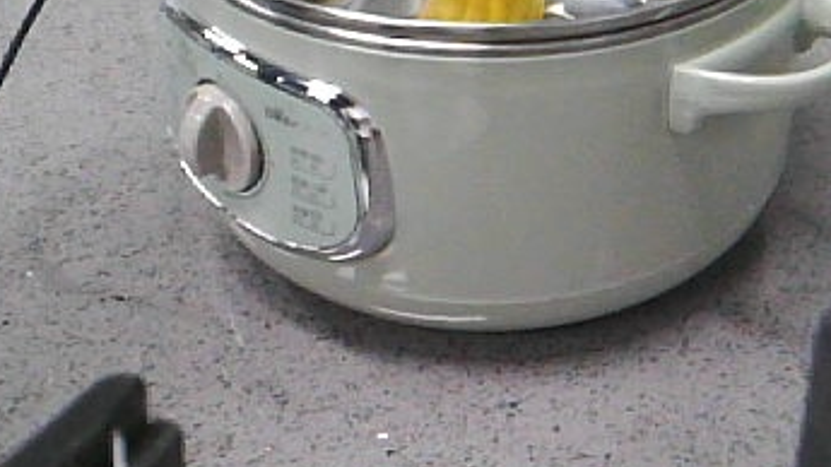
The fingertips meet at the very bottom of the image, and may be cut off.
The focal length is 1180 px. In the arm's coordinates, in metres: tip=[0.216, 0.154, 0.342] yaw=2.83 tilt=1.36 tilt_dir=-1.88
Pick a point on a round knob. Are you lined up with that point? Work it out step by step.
Round knob: at (217, 143)
Where the gripper would land if lowered vertically: below the image
Error right in the image ≈ -0.090 m
Error up in the image ≈ 0.255 m
Image right, in the arm's axes = (cos(yaw), sin(yaw)) = (cos(2.83), sin(2.83)) = (-0.952, 0.307)
Image up, in the arm's axes = (-sin(yaw), cos(yaw)) = (-0.307, -0.952)
Move = error right * image right + error up * image up = -0.090 * (-0.952, 0.307) + 0.255 * (-0.307, -0.952) = (0.007, -0.270) m
Target = tip + move = (0.216, 0.154) + (0.007, -0.270) = (0.223, -0.116) m
Length of the move = sqrt(0.007^2 + (-0.270)^2) = 0.270 m
Lined up (within 0.02 m)? 0.270 >= 0.02, so no
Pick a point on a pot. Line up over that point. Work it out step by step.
Pot: at (470, 176)
Where the gripper would land if lowered vertically: below the image
Error right in the image ≈ -0.004 m
Error up in the image ≈ 0.222 m
Image right, in the arm's axes = (cos(yaw), sin(yaw)) = (cos(2.83), sin(2.83)) = (-0.952, 0.307)
Image up, in the arm's axes = (-sin(yaw), cos(yaw)) = (-0.307, -0.952)
Move = error right * image right + error up * image up = -0.004 * (-0.952, 0.307) + 0.222 * (-0.307, -0.952) = (-0.064, -0.213) m
Target = tip + move = (0.216, 0.154) + (-0.064, -0.213) = (0.152, -0.059) m
Length of the move = sqrt((-0.064)^2 + (-0.213)^2) = 0.222 m
Lined up before the move (within 0.02 m)? 0.222 >= 0.02, so no
